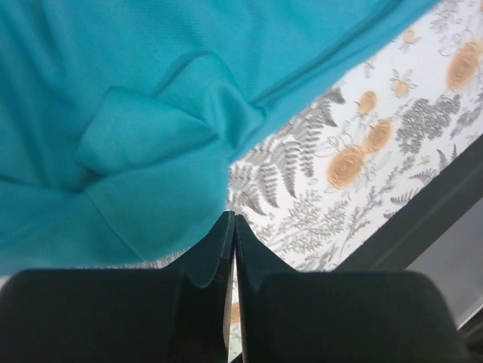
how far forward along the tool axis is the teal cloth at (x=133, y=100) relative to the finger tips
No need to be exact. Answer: approximately 5 centimeters
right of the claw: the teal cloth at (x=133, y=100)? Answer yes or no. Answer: no
